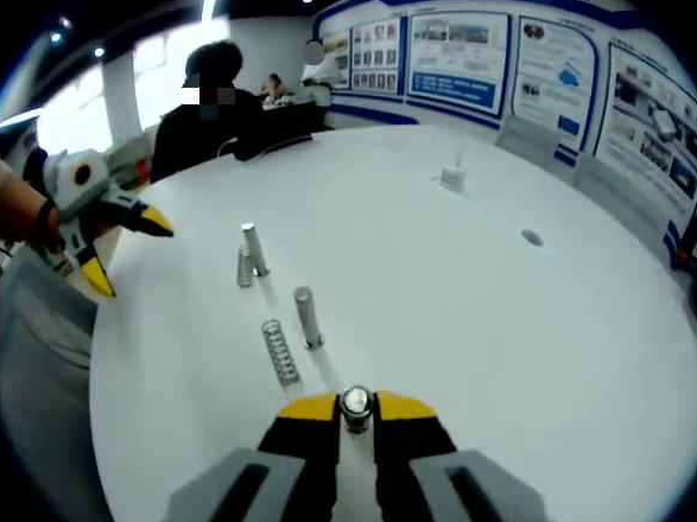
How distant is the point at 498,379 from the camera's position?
15.4 cm

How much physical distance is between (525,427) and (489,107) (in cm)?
235.0

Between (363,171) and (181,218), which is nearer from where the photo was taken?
(181,218)

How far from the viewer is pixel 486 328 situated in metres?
0.192

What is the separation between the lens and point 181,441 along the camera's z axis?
114 mm

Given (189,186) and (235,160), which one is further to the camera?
(235,160)

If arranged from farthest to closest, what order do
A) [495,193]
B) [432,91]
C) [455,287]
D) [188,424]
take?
[432,91] → [495,193] → [455,287] → [188,424]

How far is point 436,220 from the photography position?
325 millimetres

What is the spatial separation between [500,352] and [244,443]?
21.1 centimetres

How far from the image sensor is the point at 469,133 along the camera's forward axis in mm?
1928

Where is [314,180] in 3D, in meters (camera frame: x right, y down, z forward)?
(-0.061, -0.141, 0.421)

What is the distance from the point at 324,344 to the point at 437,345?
0.090 metres

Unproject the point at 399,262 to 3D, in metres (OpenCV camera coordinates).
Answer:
(0.053, 0.002, 0.258)

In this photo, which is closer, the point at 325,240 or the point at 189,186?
the point at 325,240

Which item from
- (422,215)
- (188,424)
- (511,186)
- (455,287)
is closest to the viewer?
(188,424)

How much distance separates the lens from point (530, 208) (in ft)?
1.258

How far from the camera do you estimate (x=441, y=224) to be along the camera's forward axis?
316mm

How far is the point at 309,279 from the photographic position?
24.0 centimetres

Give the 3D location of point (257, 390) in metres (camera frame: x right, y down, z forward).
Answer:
(-0.067, 0.093, 0.154)

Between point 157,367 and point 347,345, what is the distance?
17.4cm

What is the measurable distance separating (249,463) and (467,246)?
0.986 ft

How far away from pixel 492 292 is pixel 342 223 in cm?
19.5

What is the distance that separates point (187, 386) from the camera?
15.0 cm
